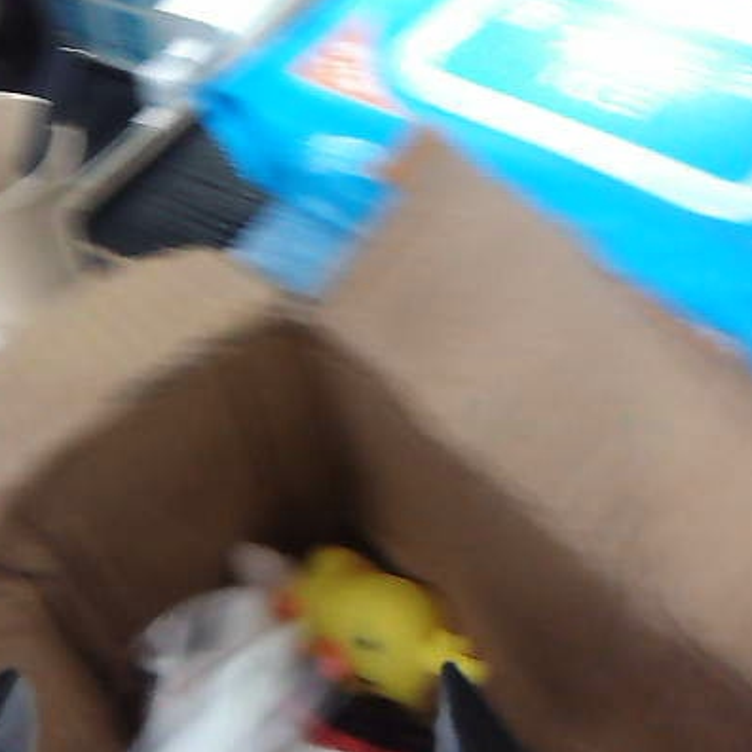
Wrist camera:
Operator check: the box at [675, 570] left or right of TCP? right
what's the forward distance to the box at [675, 570] from the fingertips along the gripper's pointing direction
Report lengths in cm. A rough figure will do. Just the number. 6
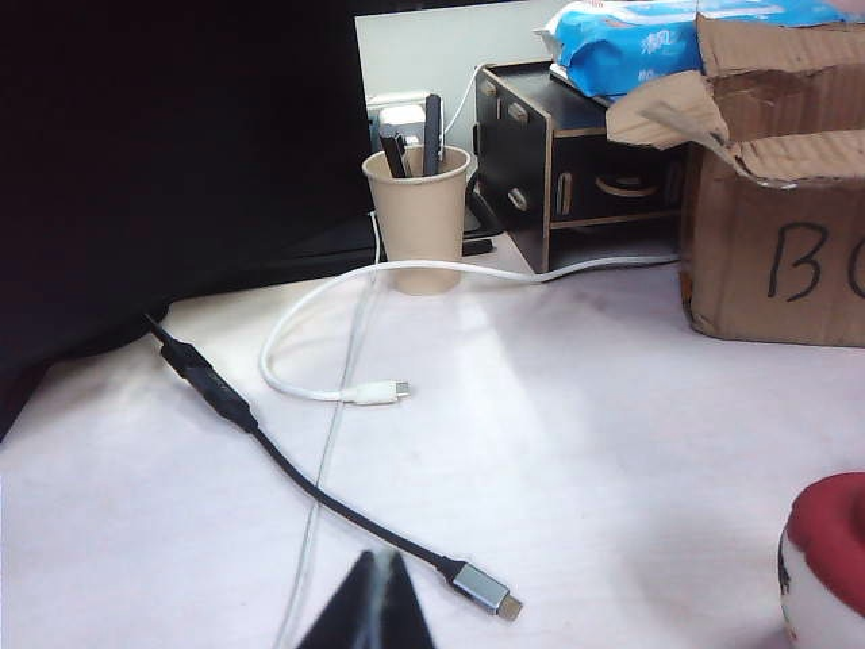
Operator check: the box at [773, 222] left or right of TCP? right
what's the forward distance to the box at [773, 222] from the fingertips along the gripper's pointing direction
Report lengths in cm. A rough figure will do. Just the number. 26
